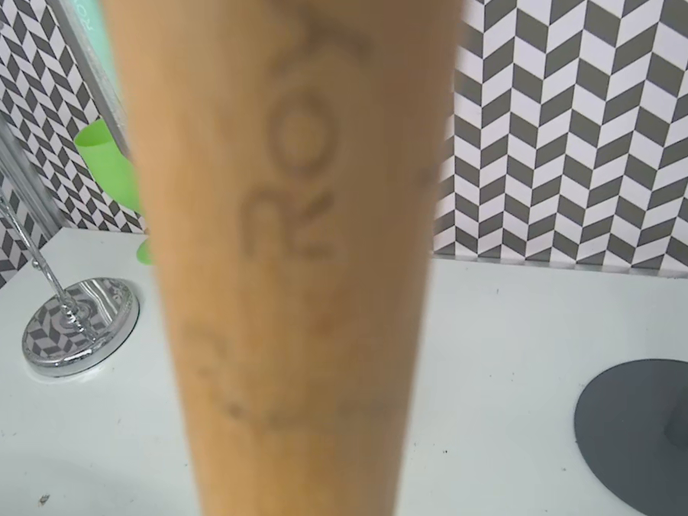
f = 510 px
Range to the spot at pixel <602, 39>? around 44.0 centimeters
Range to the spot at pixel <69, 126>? around 64.7 centimeters
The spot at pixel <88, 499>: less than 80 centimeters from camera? yep
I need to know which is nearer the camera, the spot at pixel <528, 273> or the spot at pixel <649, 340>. the spot at pixel <649, 340>
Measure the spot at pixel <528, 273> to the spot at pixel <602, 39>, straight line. around 20.6 centimeters
